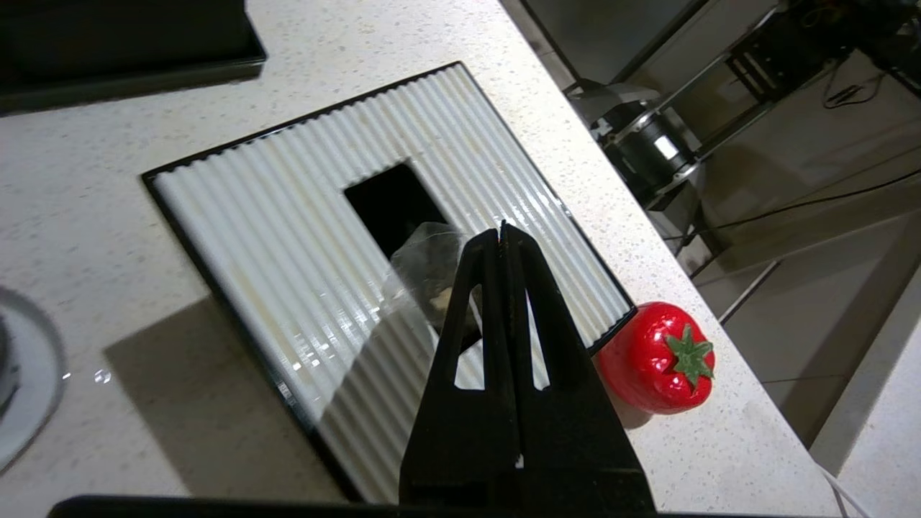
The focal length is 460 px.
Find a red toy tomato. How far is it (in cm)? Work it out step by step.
Pixel: (658, 360)
Edges: (626, 404), (697, 324)
Size in pixels = sqrt((697 - 626)**2 + (404 - 324)**2) = 107 px
Real size ~ 7.3 cm
Depth = focal length * real size / size in pixels = 460 * 7.3 / 107 = 31.4 cm
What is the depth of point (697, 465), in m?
0.357
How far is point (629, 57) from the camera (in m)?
1.358
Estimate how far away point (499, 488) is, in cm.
6.6
